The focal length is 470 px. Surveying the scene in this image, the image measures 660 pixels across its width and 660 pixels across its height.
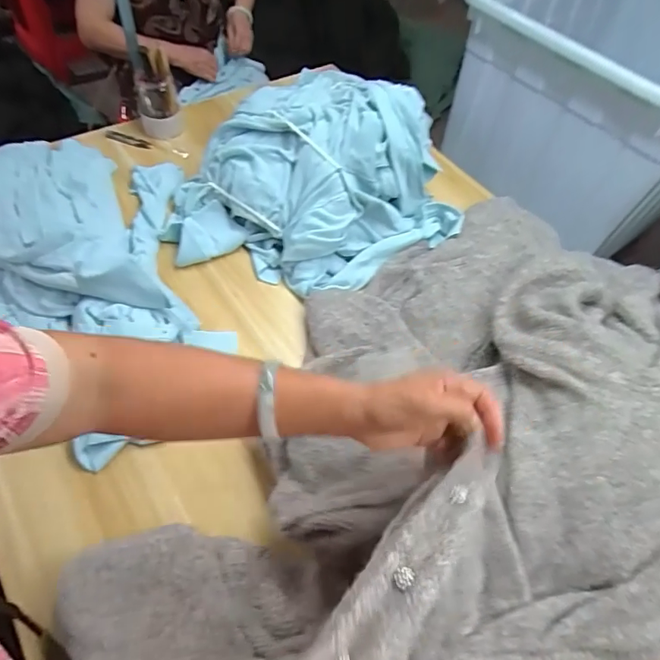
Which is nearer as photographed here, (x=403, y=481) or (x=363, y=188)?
(x=403, y=481)

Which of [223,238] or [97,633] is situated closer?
[97,633]

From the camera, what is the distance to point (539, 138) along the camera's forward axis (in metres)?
1.326

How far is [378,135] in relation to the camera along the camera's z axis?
2.538ft

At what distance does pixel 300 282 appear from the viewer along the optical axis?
0.774 m

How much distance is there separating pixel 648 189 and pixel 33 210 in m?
1.323

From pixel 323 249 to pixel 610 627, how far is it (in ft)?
1.992

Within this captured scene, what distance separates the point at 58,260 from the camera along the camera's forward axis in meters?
0.665

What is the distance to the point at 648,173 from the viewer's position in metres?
1.114

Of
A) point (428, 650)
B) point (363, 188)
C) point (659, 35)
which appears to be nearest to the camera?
point (428, 650)

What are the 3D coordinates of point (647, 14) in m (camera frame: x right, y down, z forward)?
(1.005, -1.001, 1.482)

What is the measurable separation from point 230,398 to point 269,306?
1.397 ft

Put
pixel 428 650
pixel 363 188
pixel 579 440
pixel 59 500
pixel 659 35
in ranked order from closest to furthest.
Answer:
pixel 428 650
pixel 579 440
pixel 59 500
pixel 363 188
pixel 659 35

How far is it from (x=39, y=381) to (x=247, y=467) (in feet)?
1.317

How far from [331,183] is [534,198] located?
0.931 m

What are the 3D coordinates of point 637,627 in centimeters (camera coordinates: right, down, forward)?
(32.1, 31.0, 48.6)

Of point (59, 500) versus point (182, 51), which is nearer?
point (59, 500)

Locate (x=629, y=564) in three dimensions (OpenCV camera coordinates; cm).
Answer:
(32.6, 25.6, 50.9)

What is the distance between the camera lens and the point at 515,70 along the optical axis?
4.022ft

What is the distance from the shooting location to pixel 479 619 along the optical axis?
522 millimetres

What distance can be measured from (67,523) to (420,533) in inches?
18.84

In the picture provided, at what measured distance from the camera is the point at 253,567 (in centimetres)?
53.0

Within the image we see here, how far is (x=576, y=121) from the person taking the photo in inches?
47.84
